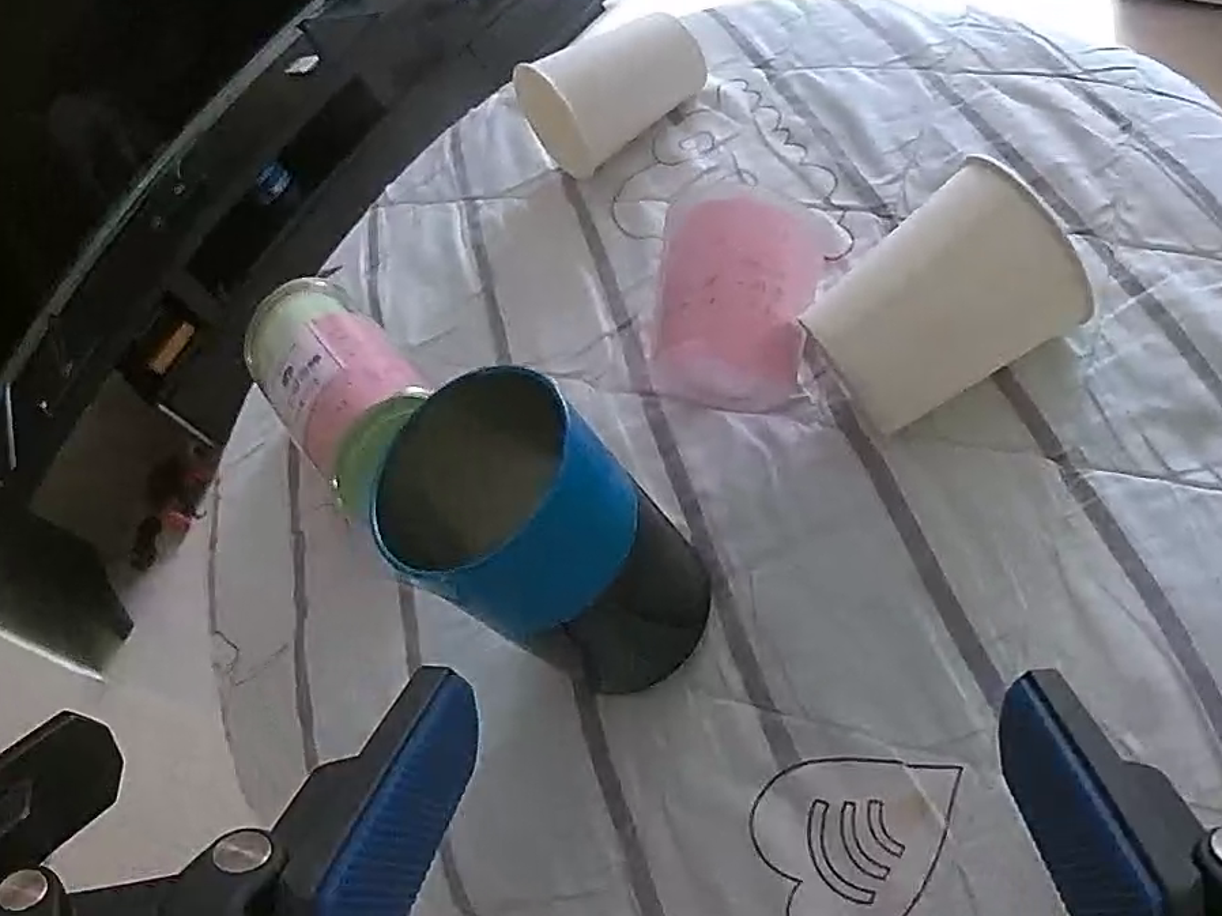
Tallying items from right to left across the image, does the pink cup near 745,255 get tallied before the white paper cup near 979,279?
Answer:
no
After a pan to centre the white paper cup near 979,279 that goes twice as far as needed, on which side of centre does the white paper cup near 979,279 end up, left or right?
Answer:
left
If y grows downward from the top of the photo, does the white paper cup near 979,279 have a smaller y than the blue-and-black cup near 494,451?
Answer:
yes
